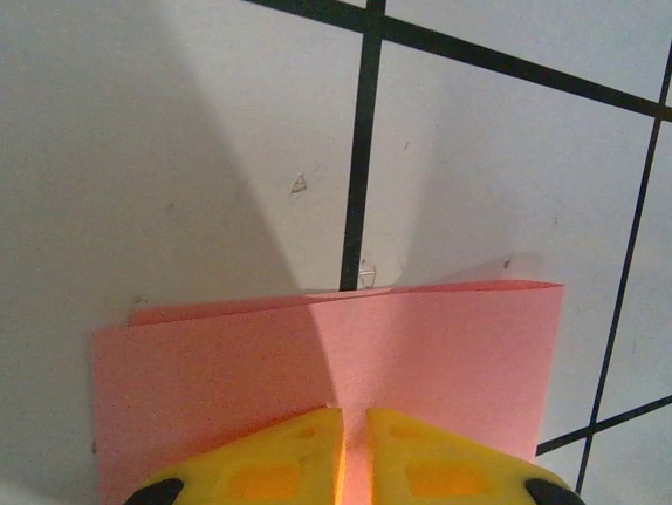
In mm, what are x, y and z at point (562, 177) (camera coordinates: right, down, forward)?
(56, -19, 113)

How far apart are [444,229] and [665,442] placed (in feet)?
0.528

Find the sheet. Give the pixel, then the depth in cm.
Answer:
[440, 352], 10.1 cm

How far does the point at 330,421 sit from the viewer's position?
82mm

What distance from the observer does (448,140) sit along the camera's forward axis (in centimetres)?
9.3

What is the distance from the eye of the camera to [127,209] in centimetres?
6.6

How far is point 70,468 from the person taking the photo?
0.068 meters

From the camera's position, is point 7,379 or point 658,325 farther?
point 658,325

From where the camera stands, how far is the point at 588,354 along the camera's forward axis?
5.37 inches

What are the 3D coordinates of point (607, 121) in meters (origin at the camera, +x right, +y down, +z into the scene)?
(0.070, -0.034, 0.118)

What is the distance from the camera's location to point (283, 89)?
0.073 m

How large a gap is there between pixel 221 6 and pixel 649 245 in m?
0.141

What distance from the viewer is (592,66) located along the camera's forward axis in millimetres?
110

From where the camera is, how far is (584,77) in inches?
4.33

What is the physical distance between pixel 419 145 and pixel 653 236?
101mm

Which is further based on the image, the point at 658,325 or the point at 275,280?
the point at 658,325

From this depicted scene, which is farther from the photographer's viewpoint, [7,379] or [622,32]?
[622,32]
